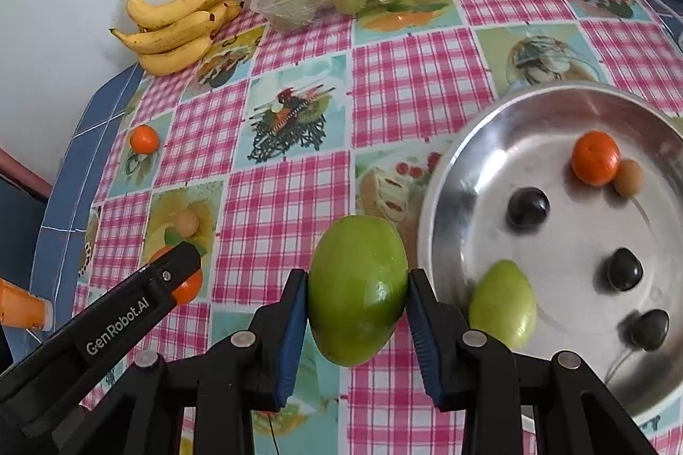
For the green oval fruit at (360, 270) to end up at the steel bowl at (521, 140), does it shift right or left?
right
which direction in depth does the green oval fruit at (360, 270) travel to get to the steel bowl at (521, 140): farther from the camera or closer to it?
farther
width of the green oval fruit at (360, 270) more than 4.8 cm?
No.
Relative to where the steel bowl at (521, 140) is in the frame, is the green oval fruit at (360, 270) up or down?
down
